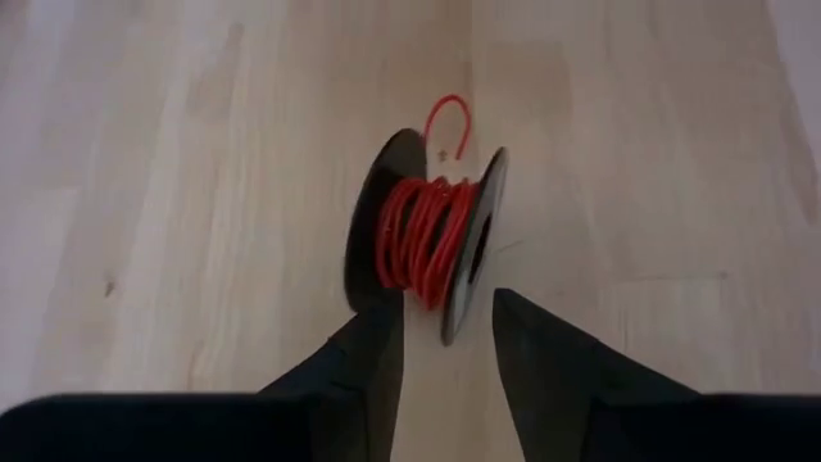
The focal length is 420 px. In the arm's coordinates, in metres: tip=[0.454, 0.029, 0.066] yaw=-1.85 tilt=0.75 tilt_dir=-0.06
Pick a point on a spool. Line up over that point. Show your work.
Spool: at (430, 240)
Where the gripper would land: (470, 339)
Error right in the picture ≈ -0.008 m
Error up in the picture ≈ 0.025 m
Picture right, in the arm's axes = (cos(yaw), sin(yaw)) = (cos(-1.85), sin(-1.85)) = (-0.276, -0.961)
Picture up, in the arm's axes = (-sin(yaw), cos(yaw)) = (0.961, -0.276)
Move = error right × picture right + error up × picture up = -0.008 × (-0.276, -0.961) + 0.025 × (0.961, -0.276) = (0.026, 0.001) m
New position = tip + move = (0.454, 0.029) + (0.026, 0.001) = (0.480, 0.030) m
Length of the move = √(0.026² + 0.001²) = 0.026 m
Lined up to begin with (within 0.02 m)? 0.026 ≥ 0.02, so no
